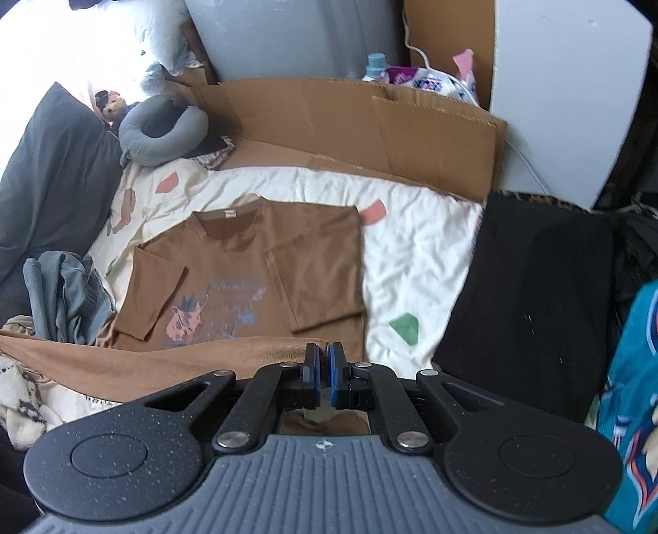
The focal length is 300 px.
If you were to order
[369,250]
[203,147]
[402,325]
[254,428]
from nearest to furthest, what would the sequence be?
[254,428] < [402,325] < [369,250] < [203,147]

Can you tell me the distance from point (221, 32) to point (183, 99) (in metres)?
0.309

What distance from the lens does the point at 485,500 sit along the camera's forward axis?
36mm

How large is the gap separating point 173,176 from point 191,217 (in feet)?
0.596

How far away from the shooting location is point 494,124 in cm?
38.1

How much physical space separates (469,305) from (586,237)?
0.816ft

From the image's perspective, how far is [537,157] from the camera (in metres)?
0.413

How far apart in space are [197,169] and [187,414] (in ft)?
2.874

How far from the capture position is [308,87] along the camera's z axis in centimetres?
59.9

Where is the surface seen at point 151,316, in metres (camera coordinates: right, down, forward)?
(-0.377, 0.088, 0.592)

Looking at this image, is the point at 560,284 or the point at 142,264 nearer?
the point at 560,284

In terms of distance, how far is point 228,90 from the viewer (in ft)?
2.444

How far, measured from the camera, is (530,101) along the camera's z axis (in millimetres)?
341

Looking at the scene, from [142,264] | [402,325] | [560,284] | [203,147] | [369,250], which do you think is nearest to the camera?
[560,284]

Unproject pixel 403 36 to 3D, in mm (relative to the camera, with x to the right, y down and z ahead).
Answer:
(224, -681, 655)

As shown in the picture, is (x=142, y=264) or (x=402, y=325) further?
(x=142, y=264)

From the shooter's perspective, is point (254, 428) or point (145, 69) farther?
point (145, 69)

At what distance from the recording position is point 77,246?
749 millimetres

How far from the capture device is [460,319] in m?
0.390

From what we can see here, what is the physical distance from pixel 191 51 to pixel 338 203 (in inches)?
26.44

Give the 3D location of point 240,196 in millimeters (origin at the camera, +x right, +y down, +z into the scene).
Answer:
(-205, -194, 718)

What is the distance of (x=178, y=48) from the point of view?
2.084 feet

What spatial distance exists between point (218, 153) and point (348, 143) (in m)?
0.424
